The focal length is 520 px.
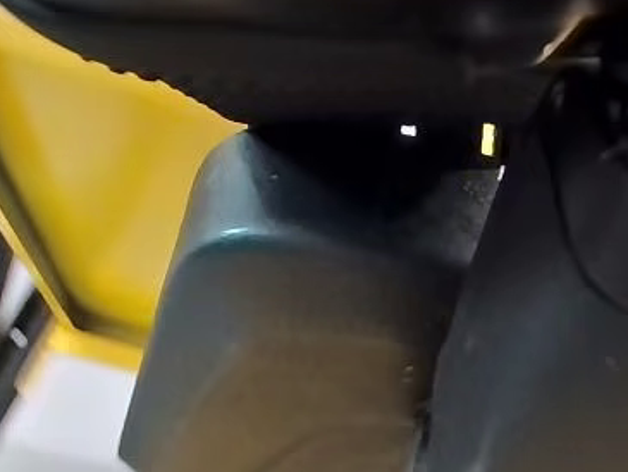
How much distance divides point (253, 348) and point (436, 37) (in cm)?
6.2

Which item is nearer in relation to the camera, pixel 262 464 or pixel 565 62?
pixel 565 62

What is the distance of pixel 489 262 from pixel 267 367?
4.5cm

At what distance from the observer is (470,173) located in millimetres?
97

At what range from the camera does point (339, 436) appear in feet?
0.341

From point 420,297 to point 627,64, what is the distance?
46 millimetres

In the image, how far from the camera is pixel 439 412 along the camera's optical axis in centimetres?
8.8

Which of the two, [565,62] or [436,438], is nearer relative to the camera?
[565,62]

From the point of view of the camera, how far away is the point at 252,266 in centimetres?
8.7

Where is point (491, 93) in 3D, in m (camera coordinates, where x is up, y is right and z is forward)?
(0.021, 0.026, 0.073)

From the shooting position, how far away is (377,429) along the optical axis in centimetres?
10.1

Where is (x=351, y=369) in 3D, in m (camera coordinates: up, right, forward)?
(-0.024, 0.007, 0.095)

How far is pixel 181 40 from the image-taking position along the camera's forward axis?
64 mm

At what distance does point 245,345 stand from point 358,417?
0.086 feet

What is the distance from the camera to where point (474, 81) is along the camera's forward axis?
66 millimetres

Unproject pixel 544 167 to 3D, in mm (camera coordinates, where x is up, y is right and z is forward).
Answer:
(9, 31, 66)

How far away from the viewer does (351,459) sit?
0.352 ft

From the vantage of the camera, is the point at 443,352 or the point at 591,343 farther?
the point at 443,352

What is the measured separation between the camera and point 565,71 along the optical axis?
6.2 centimetres

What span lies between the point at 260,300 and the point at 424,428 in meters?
0.039
